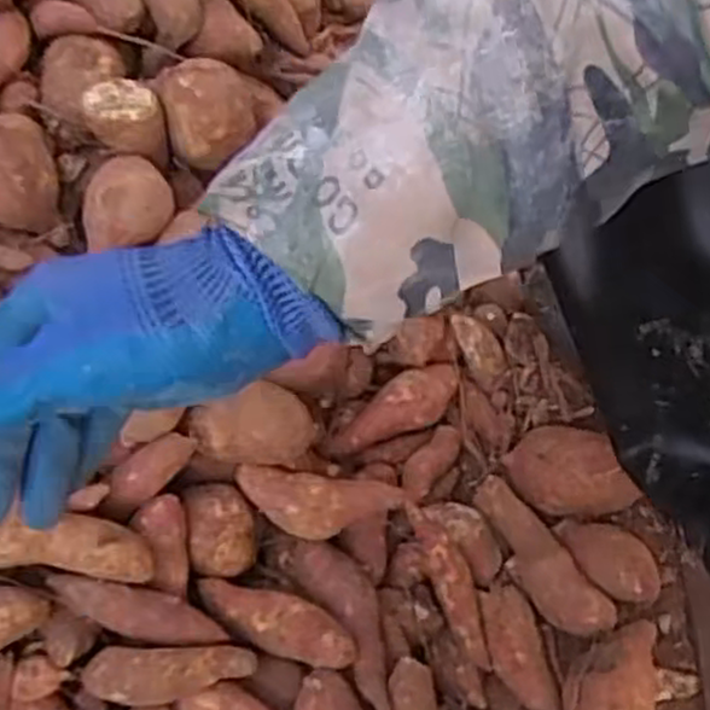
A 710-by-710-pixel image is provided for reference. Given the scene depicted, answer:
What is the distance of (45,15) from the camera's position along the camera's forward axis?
71.9cm

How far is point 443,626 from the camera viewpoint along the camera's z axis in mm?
701

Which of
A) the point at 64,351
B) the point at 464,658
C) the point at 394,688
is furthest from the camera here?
the point at 464,658

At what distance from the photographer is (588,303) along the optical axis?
482 millimetres

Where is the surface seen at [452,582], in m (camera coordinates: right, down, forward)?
(0.076, 0.176, 0.682)

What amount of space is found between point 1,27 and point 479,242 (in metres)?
0.485

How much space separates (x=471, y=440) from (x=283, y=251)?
50.9 centimetres

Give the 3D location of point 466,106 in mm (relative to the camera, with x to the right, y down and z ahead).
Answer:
(40, -87, 318)

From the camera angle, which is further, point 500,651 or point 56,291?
point 500,651

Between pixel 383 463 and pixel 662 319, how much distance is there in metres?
0.356

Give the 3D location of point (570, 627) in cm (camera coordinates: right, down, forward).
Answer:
(17.3, 21.9, 69.8)

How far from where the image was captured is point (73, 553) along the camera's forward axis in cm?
57.5

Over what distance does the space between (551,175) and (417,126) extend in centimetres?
5.2

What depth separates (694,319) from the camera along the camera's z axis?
18.08 inches

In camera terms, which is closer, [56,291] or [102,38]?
[56,291]

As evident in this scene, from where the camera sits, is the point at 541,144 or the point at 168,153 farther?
the point at 168,153

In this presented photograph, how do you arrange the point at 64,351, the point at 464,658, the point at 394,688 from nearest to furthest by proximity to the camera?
1. the point at 64,351
2. the point at 394,688
3. the point at 464,658

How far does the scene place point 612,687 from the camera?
0.648 m

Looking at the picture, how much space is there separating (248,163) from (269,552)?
0.432 metres

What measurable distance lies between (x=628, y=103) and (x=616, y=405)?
0.237m

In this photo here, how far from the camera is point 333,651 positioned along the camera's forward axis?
24.44 inches

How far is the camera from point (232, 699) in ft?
1.964

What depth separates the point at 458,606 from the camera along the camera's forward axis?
687 millimetres
